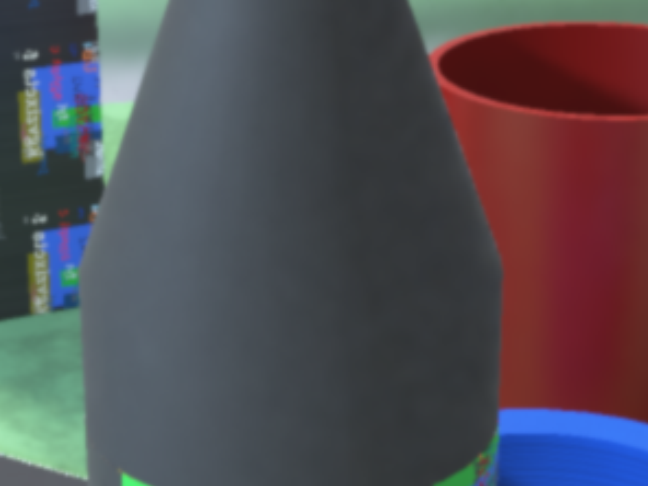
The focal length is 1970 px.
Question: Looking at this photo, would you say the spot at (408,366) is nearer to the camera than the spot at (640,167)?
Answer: Yes

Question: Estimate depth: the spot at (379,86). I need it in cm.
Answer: 25.5 cm

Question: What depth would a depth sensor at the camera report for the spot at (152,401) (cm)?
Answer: 26.1 cm

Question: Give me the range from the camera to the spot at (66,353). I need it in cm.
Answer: 58.1 cm

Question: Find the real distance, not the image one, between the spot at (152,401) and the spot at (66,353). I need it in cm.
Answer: 32.5 cm

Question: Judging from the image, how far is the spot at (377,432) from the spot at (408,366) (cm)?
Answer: 1.0 cm

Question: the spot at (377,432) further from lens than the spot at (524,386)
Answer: No

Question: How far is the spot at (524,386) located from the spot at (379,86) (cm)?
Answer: 24.4 cm

